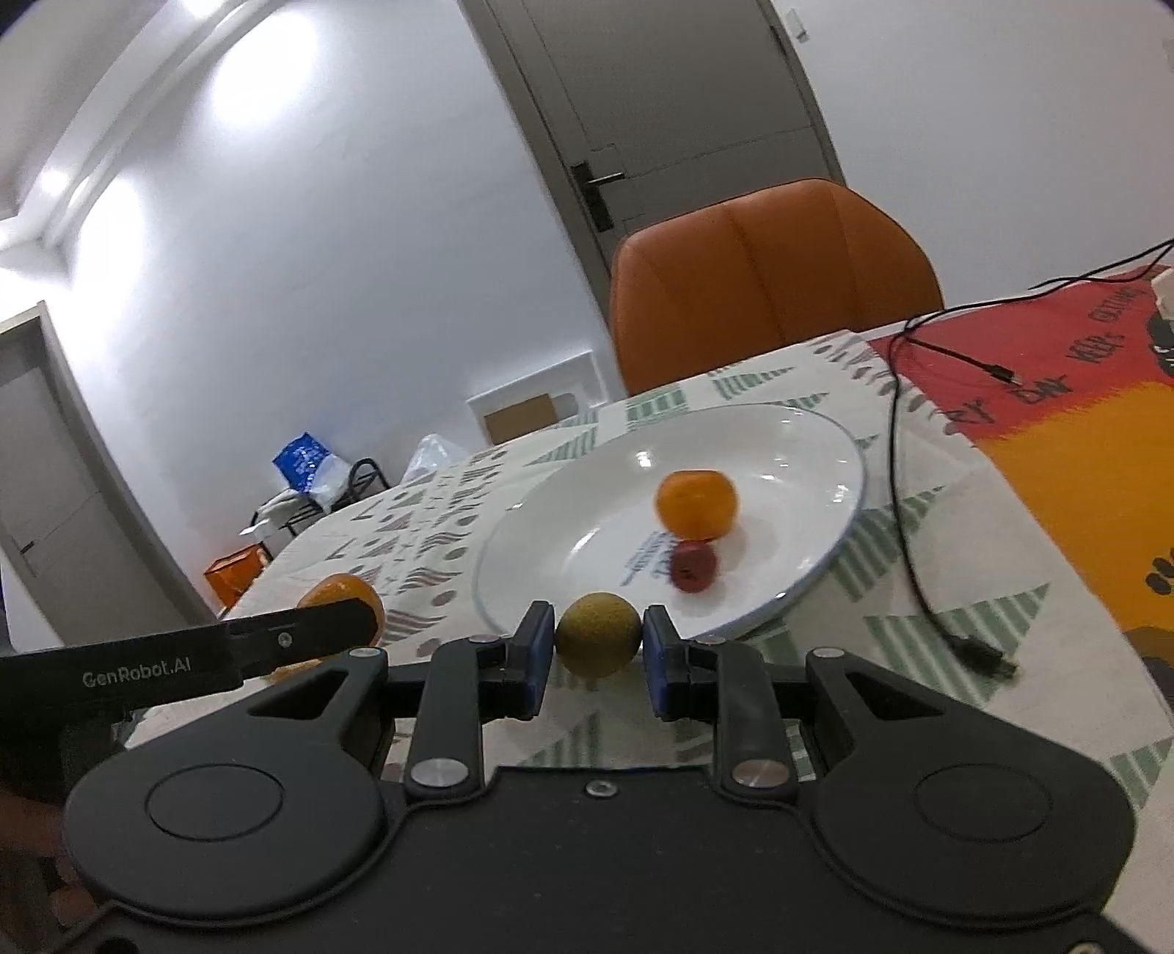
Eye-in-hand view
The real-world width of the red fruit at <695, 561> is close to 22 mm.
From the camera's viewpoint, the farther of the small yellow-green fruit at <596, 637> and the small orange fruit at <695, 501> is the small orange fruit.
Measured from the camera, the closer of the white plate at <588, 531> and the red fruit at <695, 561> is the red fruit.
